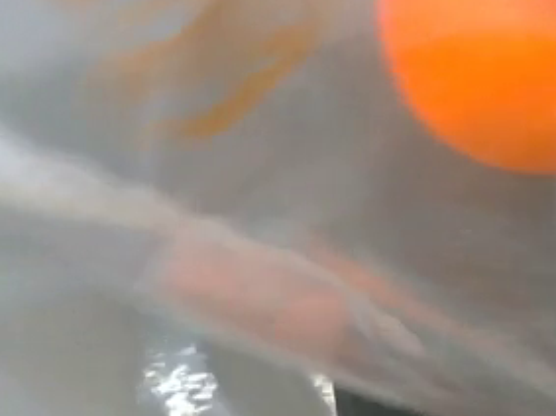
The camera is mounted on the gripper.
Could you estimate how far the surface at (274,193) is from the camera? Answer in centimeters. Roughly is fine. 25
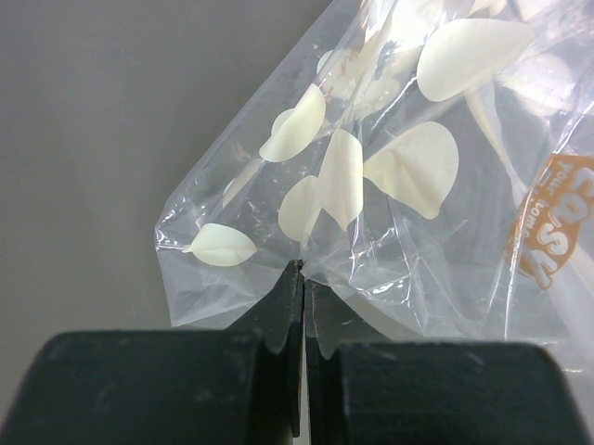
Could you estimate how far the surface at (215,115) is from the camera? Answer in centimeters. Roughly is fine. 20
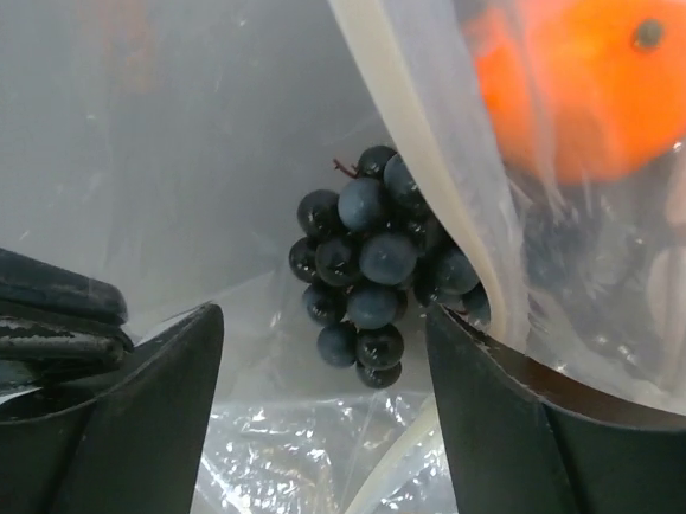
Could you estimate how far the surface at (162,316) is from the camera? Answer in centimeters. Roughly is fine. 23
